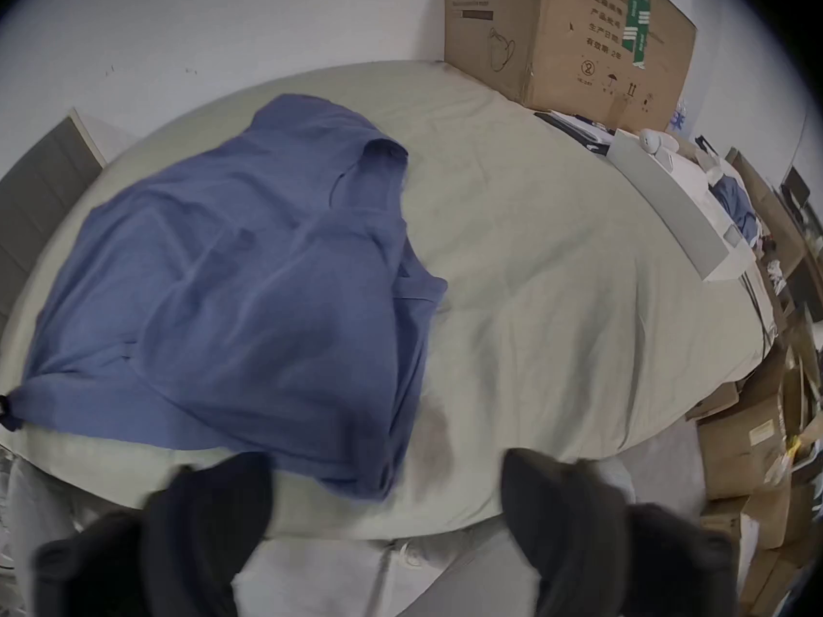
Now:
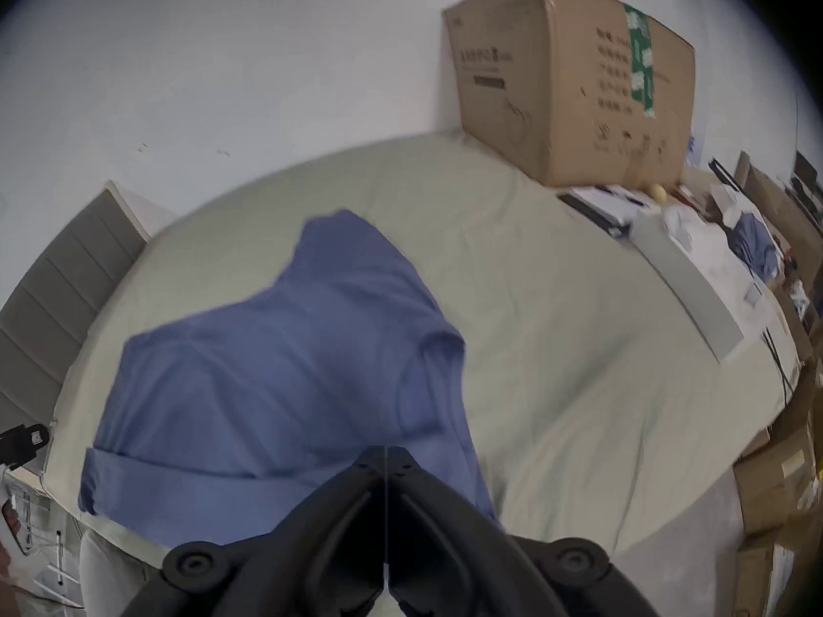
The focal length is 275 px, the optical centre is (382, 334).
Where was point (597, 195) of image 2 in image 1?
[576, 120]
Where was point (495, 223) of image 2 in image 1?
[466, 117]
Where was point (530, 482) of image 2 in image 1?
[511, 334]
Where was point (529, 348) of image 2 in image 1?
[499, 205]
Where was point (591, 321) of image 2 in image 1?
[567, 199]
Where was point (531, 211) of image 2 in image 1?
[506, 117]
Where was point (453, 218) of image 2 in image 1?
[423, 110]
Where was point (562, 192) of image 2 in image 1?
[540, 112]
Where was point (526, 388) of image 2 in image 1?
[497, 237]
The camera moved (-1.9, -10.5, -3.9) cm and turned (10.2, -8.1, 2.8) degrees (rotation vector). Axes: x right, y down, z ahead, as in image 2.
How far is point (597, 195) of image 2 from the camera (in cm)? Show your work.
Same point in image 1: (576, 120)
Lens distortion: too large to triangulate
Estimated depth ~ 41.7 cm
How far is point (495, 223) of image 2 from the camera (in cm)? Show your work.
Same point in image 1: (466, 117)
Lens distortion: too large to triangulate
Estimated depth ~ 41.4 cm
